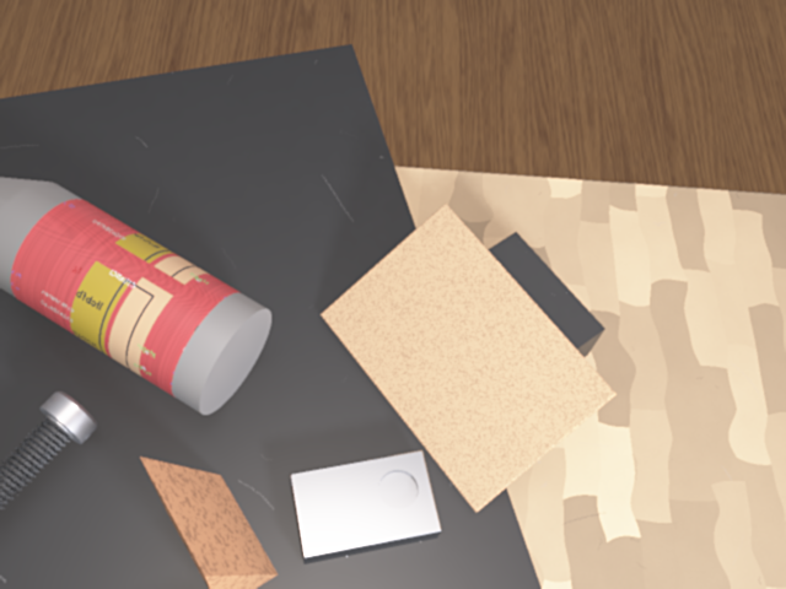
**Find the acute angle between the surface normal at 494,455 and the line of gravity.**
About 27 deg

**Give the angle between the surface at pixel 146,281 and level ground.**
About 2 deg

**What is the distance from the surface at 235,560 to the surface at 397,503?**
About 8cm

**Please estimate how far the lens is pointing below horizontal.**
About 62 deg

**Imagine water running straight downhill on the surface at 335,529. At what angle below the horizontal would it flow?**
About 0 deg

